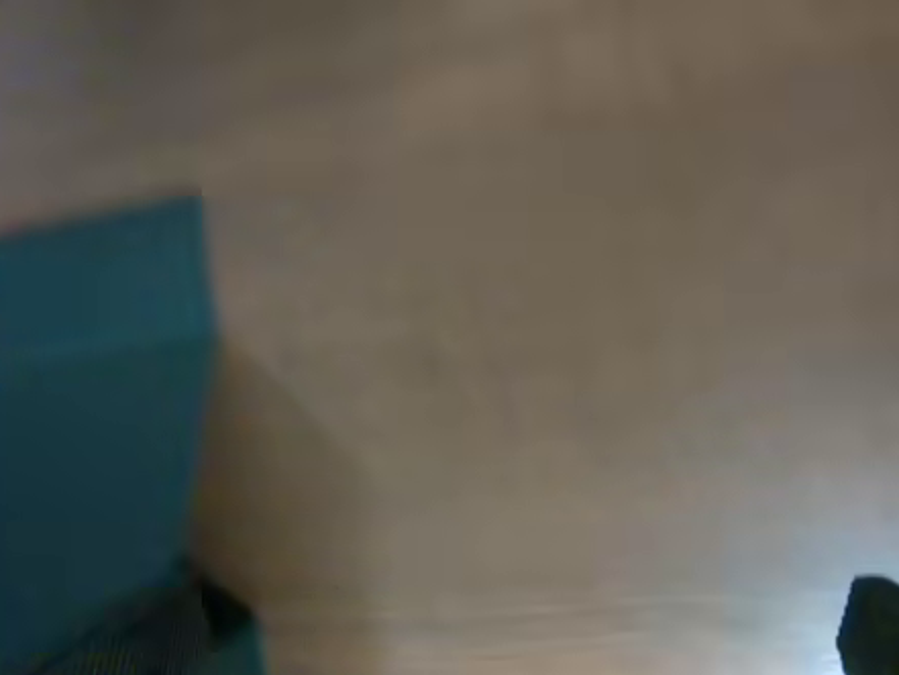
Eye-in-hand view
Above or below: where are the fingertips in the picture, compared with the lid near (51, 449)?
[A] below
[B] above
A
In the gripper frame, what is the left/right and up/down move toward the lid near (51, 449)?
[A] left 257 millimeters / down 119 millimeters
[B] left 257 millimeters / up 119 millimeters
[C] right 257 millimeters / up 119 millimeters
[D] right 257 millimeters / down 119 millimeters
A
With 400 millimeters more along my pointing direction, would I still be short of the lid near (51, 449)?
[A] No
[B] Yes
A
